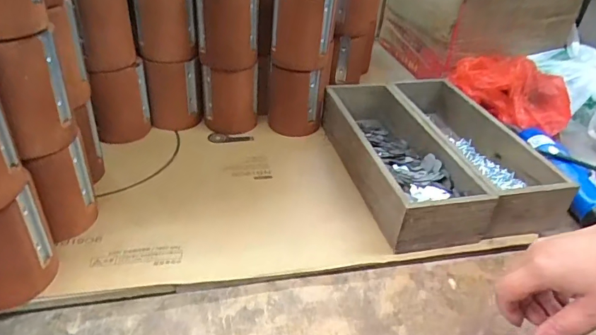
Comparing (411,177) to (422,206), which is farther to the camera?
(411,177)

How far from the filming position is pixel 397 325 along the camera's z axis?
393 mm

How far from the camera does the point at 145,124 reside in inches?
23.44

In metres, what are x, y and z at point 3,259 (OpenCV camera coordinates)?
(-0.230, 0.072, 0.327)

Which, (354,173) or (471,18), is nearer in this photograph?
(354,173)

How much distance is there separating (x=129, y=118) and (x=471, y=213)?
441 mm

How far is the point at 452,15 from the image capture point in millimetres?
823

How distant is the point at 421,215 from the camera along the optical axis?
0.424 m

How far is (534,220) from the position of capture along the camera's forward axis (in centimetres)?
48.1

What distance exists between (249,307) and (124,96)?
13.07 inches

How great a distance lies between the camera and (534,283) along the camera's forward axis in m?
0.311

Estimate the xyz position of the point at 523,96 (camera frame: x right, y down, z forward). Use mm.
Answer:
(362, -114, 705)

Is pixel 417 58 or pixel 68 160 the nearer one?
pixel 68 160

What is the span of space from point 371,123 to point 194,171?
287 millimetres

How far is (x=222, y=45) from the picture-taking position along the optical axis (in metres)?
0.558

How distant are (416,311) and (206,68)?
1.305ft

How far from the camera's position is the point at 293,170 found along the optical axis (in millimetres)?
563

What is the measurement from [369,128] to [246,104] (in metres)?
0.192

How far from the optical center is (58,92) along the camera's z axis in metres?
0.360

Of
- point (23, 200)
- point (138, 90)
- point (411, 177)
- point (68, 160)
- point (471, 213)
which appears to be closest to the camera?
point (23, 200)

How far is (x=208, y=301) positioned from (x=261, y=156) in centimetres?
23.6

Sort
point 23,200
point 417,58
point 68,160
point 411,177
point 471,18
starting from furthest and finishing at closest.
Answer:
point 417,58, point 471,18, point 411,177, point 68,160, point 23,200

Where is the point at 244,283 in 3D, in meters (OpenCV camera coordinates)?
(-0.053, 0.113, 0.416)
